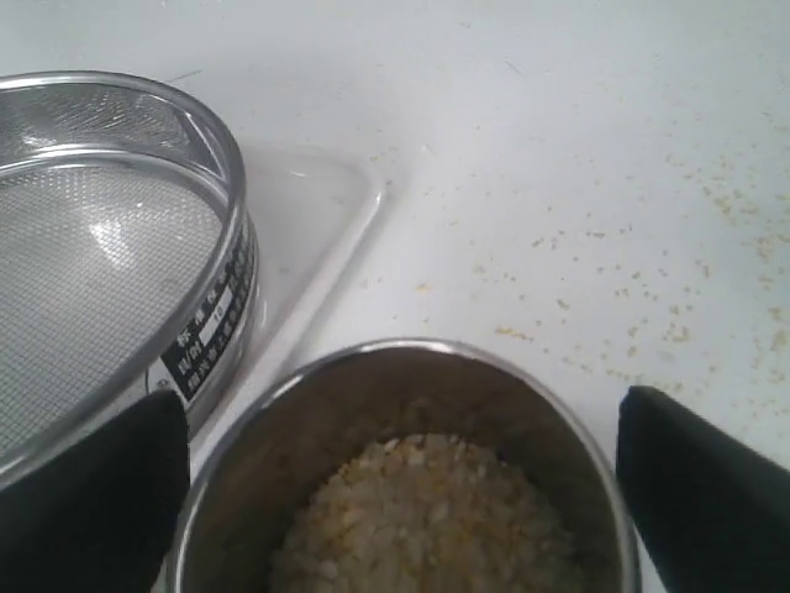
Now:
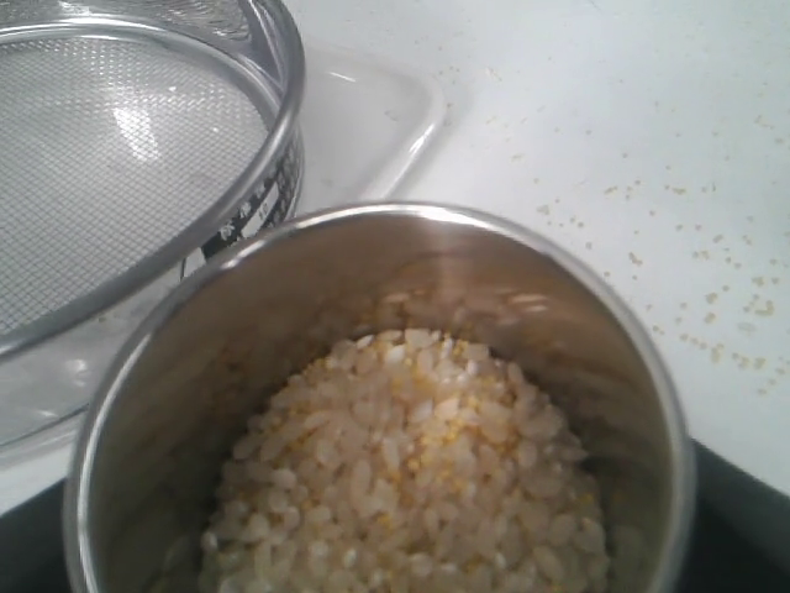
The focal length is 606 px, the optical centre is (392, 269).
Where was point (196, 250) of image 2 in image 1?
[157, 360]
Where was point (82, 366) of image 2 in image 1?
hidden
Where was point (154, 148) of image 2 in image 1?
[126, 263]
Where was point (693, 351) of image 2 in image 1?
[619, 384]
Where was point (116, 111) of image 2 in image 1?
[91, 233]
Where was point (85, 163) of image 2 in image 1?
[66, 284]
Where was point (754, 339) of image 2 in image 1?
[674, 365]
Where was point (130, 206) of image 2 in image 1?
[108, 319]
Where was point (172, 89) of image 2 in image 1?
[139, 205]
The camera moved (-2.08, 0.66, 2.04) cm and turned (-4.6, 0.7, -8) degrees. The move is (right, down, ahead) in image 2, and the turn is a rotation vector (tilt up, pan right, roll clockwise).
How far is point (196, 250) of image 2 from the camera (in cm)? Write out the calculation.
Match in image 1: (157, 360)
Lens distortion: small
With the camera's turn undone = (157, 360) rotated by (4.6, -0.7, 8) degrees = (143, 277)
Parallax in x = 143 - 196 = -53 px
Pixels from centre = 143 - 392 = -249 px
Depth = (focal length * move right - pixels from centre * move ahead) / parallax = (606 * (-2.08) - (-249) * 2.04) / (-53) = (-1260.48 - (-507.96)) / (-53) = -752.52 / (-53) = 14.2 cm
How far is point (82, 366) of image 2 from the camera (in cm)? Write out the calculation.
Match in image 1: hidden, so can't triangulate
Depth by eye ~ 13.1 cm
